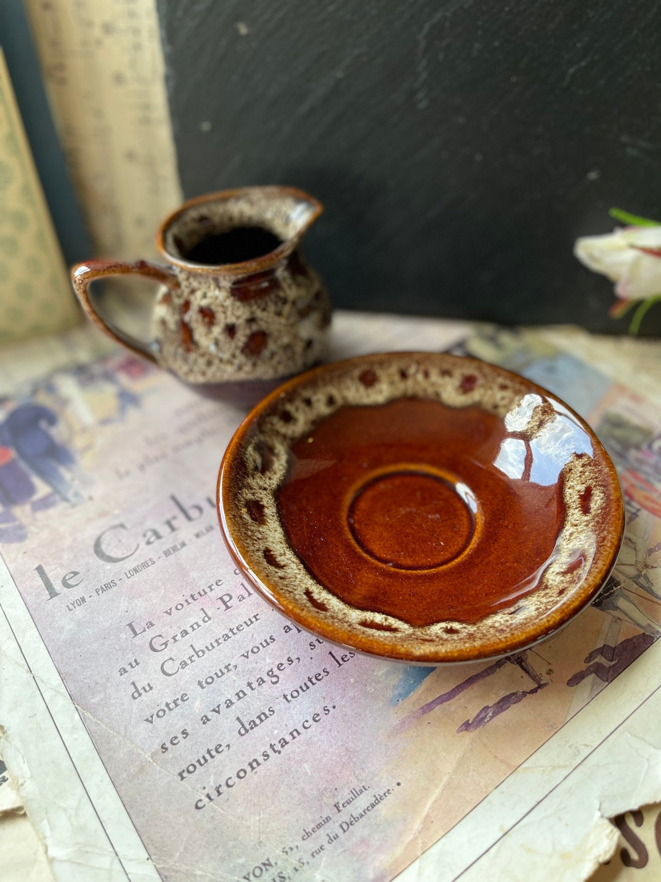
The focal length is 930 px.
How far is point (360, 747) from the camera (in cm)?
30.8
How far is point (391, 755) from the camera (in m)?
0.306
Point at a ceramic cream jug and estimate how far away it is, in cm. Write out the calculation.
Pixel: (228, 289)
Edges: (98, 324), (309, 267)
Span in the image = √((309 - 98)² + (324 - 267)²) = 219 px
True span ≈ 8.9 cm
Depth = focal length × true span / span in the image = 930 × 8.9 / 219 = 37.8 cm
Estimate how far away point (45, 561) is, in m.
0.358
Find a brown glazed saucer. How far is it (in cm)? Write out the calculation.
Pixel: (422, 508)
Edges: (217, 483), (620, 532)
Span in the image = √((620 - 217)² + (532 - 483)²) = 406 px
True span ≈ 15.1 cm
Depth = focal length × true span / span in the image = 930 × 15.1 / 406 = 34.6 cm
